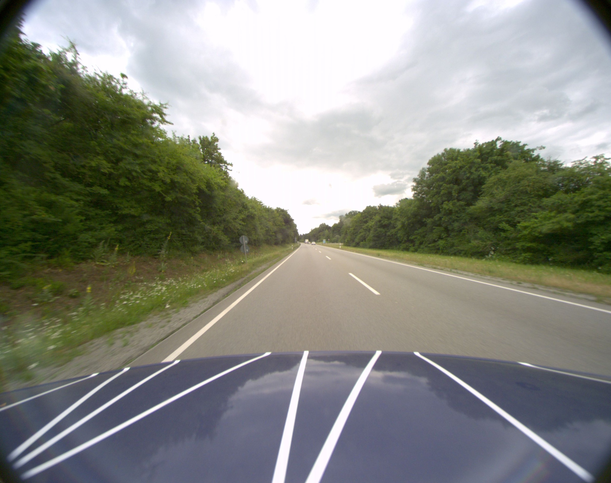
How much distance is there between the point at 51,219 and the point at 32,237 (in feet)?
2.20

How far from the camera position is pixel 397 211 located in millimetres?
43777

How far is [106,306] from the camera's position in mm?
6522

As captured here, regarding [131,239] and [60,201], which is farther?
[131,239]

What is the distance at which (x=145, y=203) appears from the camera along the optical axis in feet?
33.9

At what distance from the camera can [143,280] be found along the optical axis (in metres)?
8.94

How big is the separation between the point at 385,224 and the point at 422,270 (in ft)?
121

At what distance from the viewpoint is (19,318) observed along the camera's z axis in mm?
4917

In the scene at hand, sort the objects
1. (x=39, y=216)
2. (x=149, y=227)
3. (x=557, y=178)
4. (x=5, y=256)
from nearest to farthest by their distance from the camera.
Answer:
(x=5, y=256), (x=39, y=216), (x=149, y=227), (x=557, y=178)

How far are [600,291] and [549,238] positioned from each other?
36.5 ft

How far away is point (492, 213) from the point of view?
2007 centimetres

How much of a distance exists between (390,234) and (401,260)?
2692cm

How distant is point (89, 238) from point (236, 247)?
1551cm

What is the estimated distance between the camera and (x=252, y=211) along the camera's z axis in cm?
2344

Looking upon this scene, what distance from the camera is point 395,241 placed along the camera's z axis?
131ft

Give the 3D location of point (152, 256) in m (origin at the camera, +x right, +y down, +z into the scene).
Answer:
(-7.98, 0.64, 11.10)

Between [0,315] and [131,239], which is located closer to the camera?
[0,315]

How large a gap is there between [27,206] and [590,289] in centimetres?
1767

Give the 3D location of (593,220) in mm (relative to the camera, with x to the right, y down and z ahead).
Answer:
(14848, -1220, 11111)

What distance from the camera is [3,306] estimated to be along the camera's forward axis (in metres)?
4.98

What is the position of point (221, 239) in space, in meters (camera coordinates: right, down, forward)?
(-6.74, -0.32, 16.97)

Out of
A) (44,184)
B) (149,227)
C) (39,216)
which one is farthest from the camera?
(149,227)
